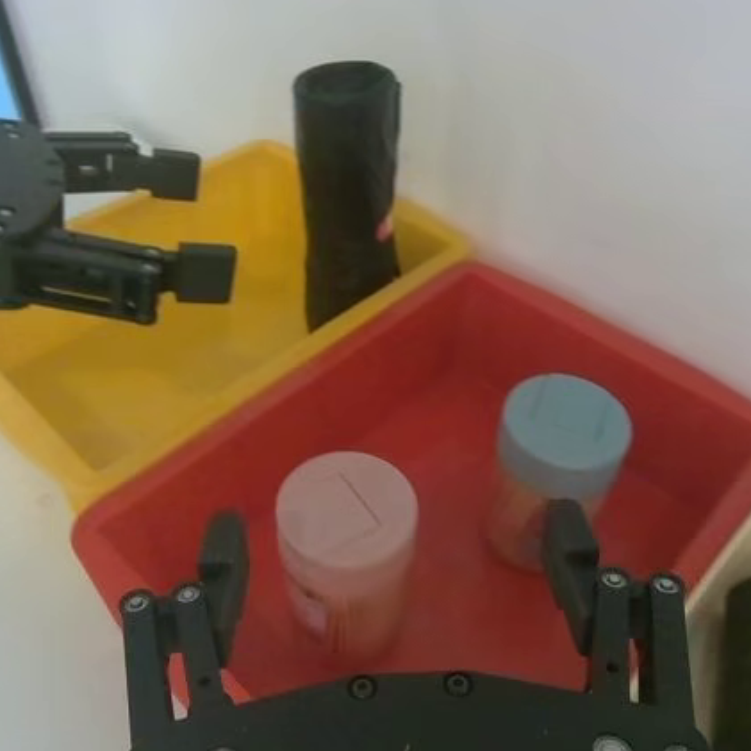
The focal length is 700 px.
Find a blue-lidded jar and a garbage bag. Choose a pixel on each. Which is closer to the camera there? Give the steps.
Blue-lidded jar: at (561, 459), depth ≈ 26.0 cm
Garbage bag: at (348, 182), depth ≈ 31.7 cm
Comparison: 26.0 < 31.7
Closer to the camera: blue-lidded jar
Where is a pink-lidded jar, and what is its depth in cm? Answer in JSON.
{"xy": [348, 550], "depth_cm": 23.3}
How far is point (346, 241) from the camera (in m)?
0.341
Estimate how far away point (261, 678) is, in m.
0.285
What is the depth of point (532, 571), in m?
0.313
